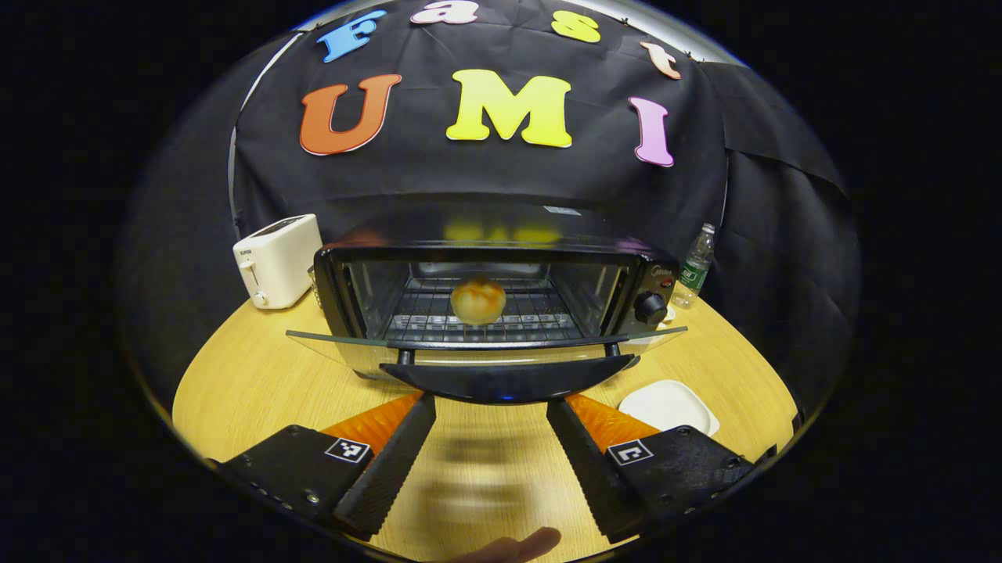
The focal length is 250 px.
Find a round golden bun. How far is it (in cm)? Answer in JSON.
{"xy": [477, 300], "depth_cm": 26.4}
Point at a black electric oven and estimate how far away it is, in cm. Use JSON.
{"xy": [486, 262], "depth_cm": 17.1}
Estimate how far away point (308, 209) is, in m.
0.489
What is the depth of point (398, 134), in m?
0.452
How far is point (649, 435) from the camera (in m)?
0.069
